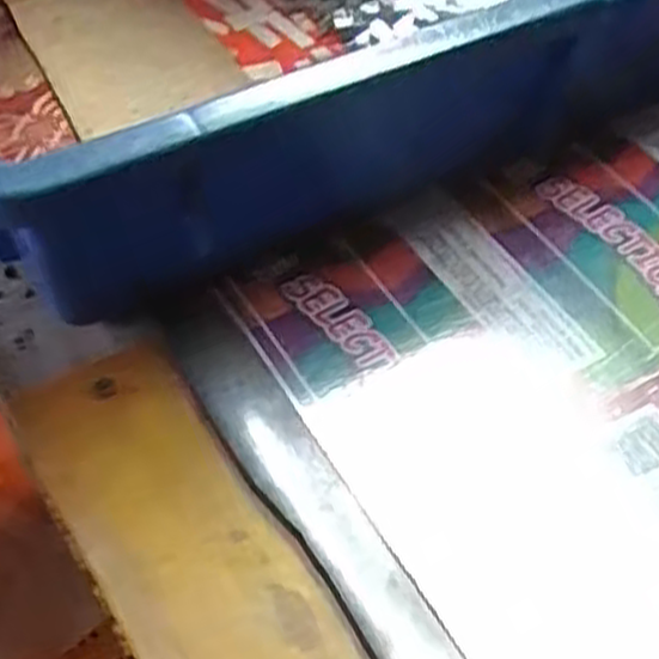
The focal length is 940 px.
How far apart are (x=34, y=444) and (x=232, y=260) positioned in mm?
96

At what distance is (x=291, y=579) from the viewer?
26.4 centimetres

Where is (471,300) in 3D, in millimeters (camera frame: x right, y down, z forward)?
(50, -9, 339)

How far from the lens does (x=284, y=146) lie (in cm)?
30.9

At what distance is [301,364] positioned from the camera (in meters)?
0.32

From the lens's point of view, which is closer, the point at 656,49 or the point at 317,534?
the point at 317,534

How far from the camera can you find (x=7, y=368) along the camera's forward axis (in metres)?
0.32

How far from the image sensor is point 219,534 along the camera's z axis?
276mm

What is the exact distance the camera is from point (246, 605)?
0.26 metres

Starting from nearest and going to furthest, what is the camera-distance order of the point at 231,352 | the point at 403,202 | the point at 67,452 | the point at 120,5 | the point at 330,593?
the point at 330,593 < the point at 67,452 < the point at 231,352 < the point at 403,202 < the point at 120,5

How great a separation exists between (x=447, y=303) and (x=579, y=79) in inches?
3.82

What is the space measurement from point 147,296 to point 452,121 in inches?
4.82

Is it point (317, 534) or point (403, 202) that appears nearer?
point (317, 534)

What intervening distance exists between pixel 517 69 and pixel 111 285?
156mm

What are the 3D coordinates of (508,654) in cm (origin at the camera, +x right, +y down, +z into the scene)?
(4.9, 8.9, 24.7)

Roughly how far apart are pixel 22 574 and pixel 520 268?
385mm

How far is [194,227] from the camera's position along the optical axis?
1.046ft

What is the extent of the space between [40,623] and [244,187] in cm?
38.9

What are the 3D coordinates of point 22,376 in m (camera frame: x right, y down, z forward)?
(-0.105, 0.017, 0.319)

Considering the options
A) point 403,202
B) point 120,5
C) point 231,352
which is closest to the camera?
point 231,352

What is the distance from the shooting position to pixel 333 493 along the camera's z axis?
28.3cm

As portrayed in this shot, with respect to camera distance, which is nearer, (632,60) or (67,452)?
(67,452)

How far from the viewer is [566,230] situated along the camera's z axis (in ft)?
1.20
